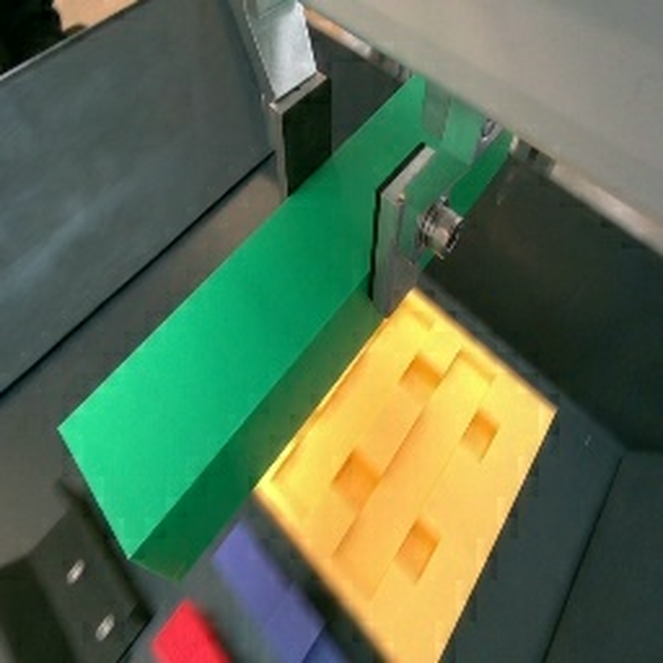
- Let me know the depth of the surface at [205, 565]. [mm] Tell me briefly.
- Relative to the camera, the surface at [205, 565] sits at a depth of 380 millimetres.
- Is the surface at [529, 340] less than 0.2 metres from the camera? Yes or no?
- No.
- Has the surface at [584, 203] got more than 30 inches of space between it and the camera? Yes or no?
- No.
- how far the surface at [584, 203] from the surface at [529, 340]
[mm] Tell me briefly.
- A string stretched from the surface at [584, 203] to the surface at [529, 340] would measure 140 millimetres.
